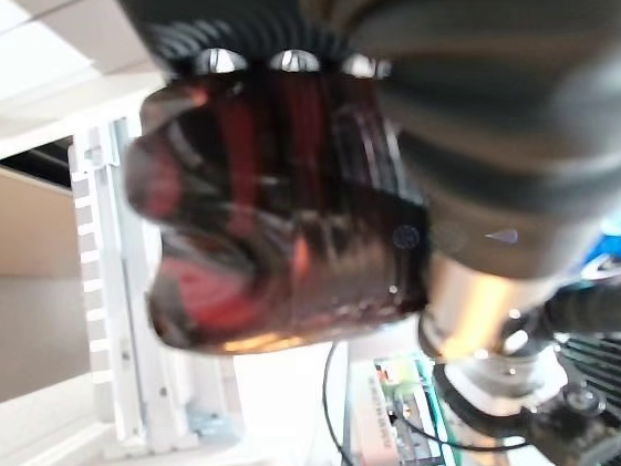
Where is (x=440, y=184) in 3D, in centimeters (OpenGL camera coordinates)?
(2.8, 1.0, -7.6)

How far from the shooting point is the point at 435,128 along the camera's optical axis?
0.071 metres

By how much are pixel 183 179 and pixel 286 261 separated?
39 mm

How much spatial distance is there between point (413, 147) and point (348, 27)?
0.087 feet

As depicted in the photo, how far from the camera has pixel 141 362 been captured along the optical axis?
0.283 metres

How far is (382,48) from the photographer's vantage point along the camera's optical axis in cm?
6.7

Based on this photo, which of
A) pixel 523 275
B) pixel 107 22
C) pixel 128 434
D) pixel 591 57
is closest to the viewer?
pixel 591 57

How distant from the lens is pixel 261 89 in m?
0.106

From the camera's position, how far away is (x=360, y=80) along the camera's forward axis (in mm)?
112

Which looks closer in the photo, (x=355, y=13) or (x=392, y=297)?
(x=355, y=13)

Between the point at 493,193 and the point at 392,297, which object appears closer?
the point at 493,193

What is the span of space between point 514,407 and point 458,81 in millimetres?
341

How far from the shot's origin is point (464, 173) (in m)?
0.072

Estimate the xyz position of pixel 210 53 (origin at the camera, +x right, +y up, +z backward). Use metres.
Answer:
(-0.026, 0.046, -0.093)

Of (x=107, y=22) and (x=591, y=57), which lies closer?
(x=591, y=57)

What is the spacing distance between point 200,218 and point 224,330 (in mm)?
35

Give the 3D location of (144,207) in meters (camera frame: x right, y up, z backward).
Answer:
(-0.051, 0.008, -0.107)

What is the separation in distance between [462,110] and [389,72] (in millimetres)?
16

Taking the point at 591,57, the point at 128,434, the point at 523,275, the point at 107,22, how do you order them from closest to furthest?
the point at 591,57 → the point at 523,275 → the point at 107,22 → the point at 128,434

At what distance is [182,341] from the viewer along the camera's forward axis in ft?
0.357

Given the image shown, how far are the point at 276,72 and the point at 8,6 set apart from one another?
0.185m

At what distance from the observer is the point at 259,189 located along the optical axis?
10.2 cm

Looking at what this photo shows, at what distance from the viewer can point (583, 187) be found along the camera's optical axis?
0.066 m
